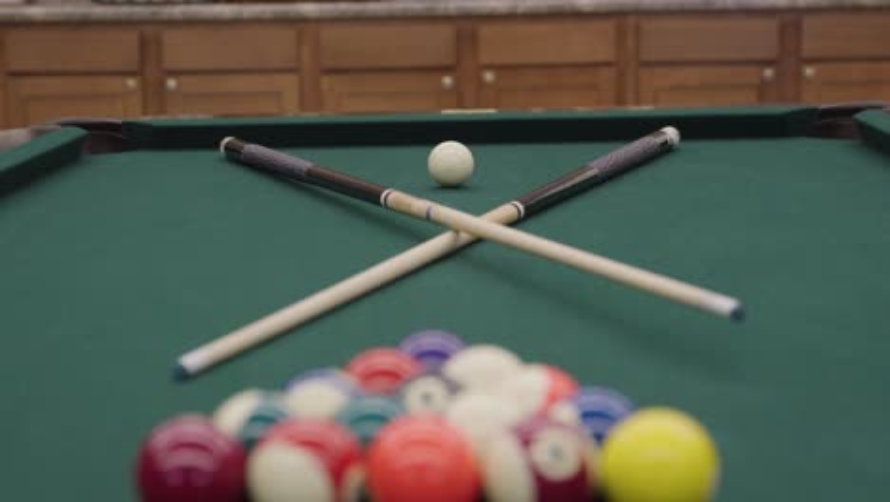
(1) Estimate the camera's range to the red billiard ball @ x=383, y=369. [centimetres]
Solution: Approx. 138.3 cm
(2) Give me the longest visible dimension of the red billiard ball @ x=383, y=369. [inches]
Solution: Approx. 2.4 in
